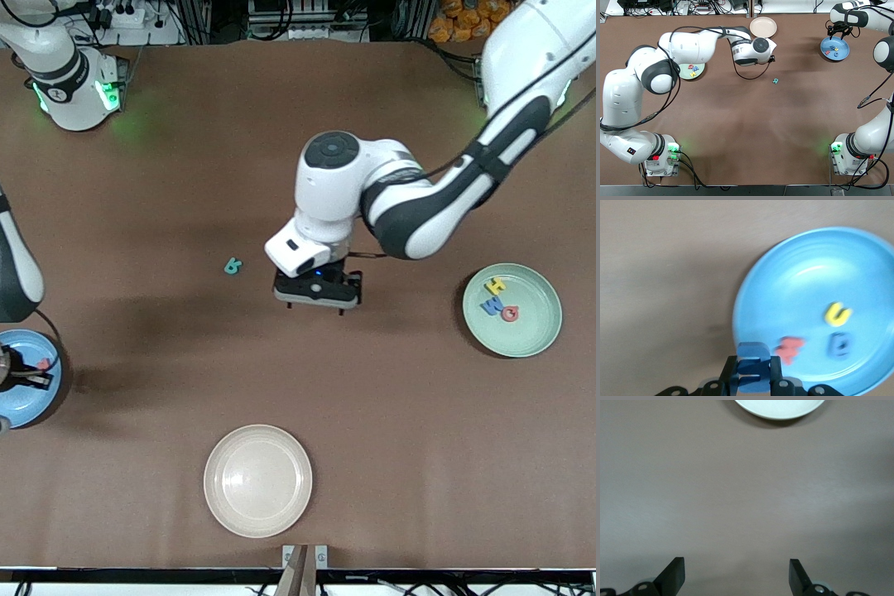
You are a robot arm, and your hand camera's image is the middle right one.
Prompt: Tell me if the yellow letter seen at (837, 315) is wider than 0.6 inches.
Response: yes

Prompt: Guess how far the dark blue letter seen at (839, 344) is from the lens. I need it in inches. A rough figure will do. Just the number.
Response: 10

